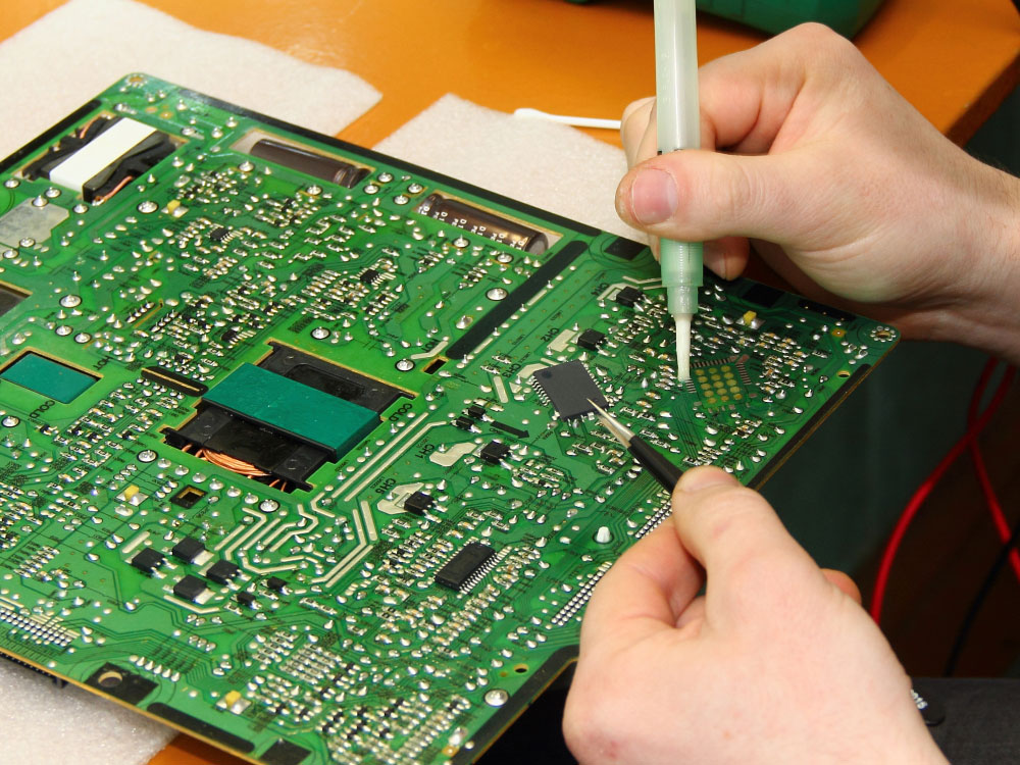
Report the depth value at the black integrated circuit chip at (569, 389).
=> Roughly 59.3 cm from the viewpoint.
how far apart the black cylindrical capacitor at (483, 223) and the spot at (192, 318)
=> Somewhere around 10.1 cm.
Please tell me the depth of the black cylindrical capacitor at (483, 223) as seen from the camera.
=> I'd say 65.9 cm.
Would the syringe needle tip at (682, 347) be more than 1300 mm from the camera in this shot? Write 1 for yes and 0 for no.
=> 0
